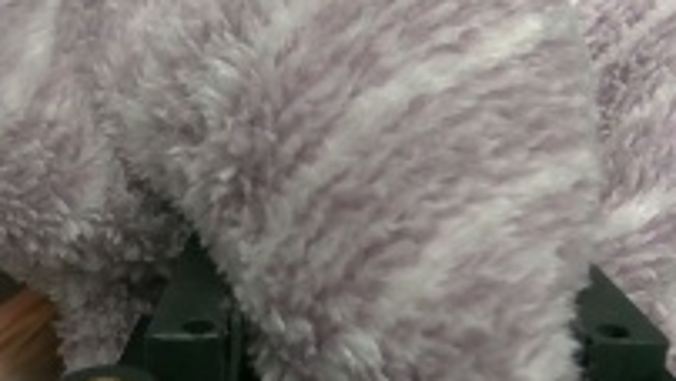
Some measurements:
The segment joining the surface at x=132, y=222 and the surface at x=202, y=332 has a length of 2 cm.
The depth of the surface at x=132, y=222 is 9 cm.
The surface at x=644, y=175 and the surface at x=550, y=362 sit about 4 cm from each other.
